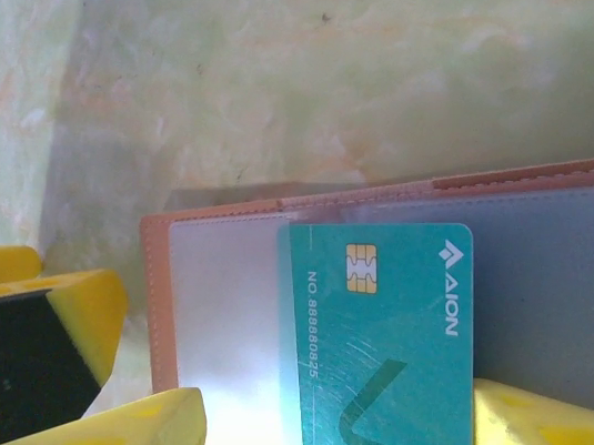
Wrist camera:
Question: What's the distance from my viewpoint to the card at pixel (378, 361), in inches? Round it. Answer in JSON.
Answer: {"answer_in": 3}

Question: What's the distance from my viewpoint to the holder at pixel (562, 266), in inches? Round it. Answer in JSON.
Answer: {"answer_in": 3}

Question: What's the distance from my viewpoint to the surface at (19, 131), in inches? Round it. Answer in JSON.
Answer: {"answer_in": 10}

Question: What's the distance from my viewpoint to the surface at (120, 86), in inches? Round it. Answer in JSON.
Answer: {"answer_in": 7}

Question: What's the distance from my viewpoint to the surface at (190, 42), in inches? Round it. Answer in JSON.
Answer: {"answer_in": 6}

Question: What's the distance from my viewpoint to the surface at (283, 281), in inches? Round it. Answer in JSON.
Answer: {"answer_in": 5}

